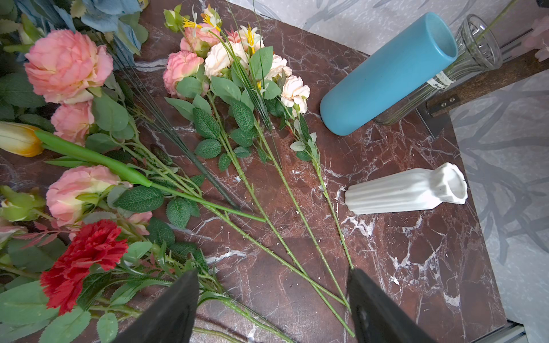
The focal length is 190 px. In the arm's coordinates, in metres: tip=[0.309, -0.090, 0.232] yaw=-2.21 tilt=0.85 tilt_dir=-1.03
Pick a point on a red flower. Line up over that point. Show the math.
Red flower: at (94, 247)
Spot straight below the gripper: (216, 249)
Error right in the picture ≈ -0.116 m
Error up in the picture ≈ 0.011 m
Picture right, in the arm's axes = (cos(yaw), sin(yaw)) = (cos(-2.21), sin(-2.21)) = (-0.597, -0.803)
Picture up, in the arm's axes = (-sin(yaw), cos(yaw)) = (0.803, -0.597)
Move = error right · picture right + error up · picture up = -0.116 · (-0.597, -0.803) + 0.011 · (0.803, -0.597) = (0.078, 0.087) m
New position = tip + move = (0.309, -0.090) + (0.078, 0.087) = (0.387, -0.003) m
Distance to move = √(0.078² + 0.087²) = 0.117 m
Lined up already (within 0.02 m)? 0.117 ≥ 0.02, so no
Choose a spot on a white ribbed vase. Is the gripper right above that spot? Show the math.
White ribbed vase: at (414, 189)
Spot straight below the gripper: (216, 249)
Error right in the picture ≈ 0.255 m
Error up in the picture ≈ 0.076 m
Picture right, in the arm's axes = (cos(yaw), sin(yaw)) = (cos(-2.21), sin(-2.21)) = (-0.597, -0.803)
Picture up, in the arm's axes = (-sin(yaw), cos(yaw)) = (0.803, -0.597)
Move = error right · picture right + error up · picture up = 0.255 · (-0.597, -0.803) + 0.076 · (0.803, -0.597) = (-0.091, -0.250) m
New position = tip + move = (0.309, -0.090) + (-0.091, -0.250) = (0.218, -0.340) m
Distance to move = √((-0.091)² + (-0.250)²) = 0.266 m
Lined up (within 0.02 m)? 0.266 ≥ 0.02, so no
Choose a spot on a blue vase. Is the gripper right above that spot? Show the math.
Blue vase: at (422, 50)
Spot straight below the gripper: (216, 249)
Error right in the picture ≈ 0.221 m
Error up in the picture ≈ 0.236 m
Picture right, in the arm's axes = (cos(yaw), sin(yaw)) = (cos(-2.21), sin(-2.21)) = (-0.597, -0.803)
Picture up, in the arm's axes = (-sin(yaw), cos(yaw)) = (0.803, -0.597)
Move = error right · picture right + error up · picture up = 0.221 · (-0.597, -0.803) + 0.236 · (0.803, -0.597) = (0.058, -0.318) m
New position = tip + move = (0.309, -0.090) + (0.058, -0.318) = (0.367, -0.408) m
Distance to move = √(0.058² + (-0.318)²) = 0.323 m
Lined up (within 0.02 m)? 0.323 ≥ 0.02, so no
